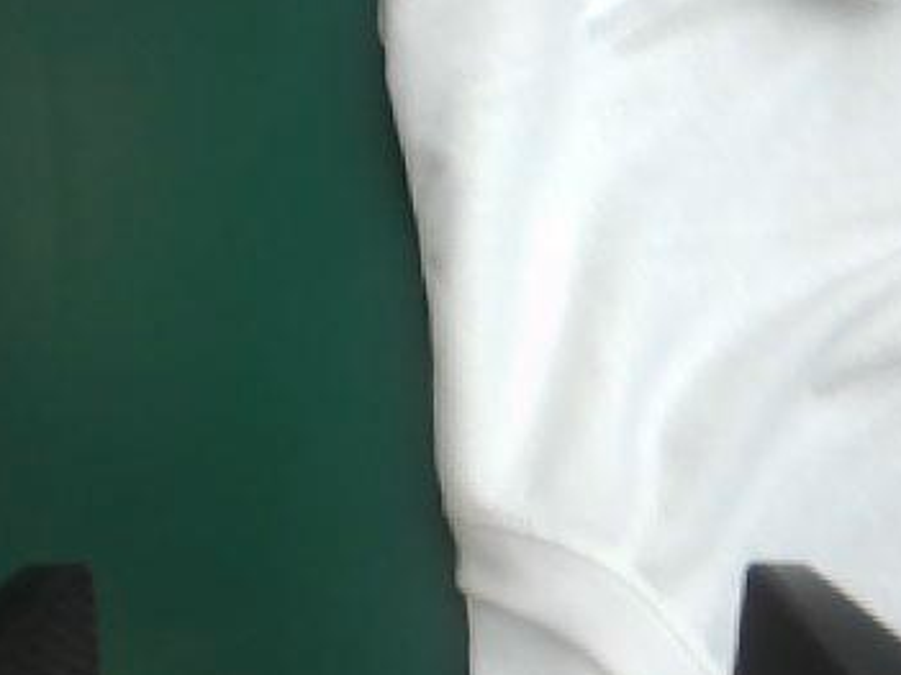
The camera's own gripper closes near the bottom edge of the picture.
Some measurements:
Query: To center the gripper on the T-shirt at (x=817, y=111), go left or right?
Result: Right, as far as I can tell.
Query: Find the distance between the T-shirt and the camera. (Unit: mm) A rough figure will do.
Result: 358 mm from the camera.
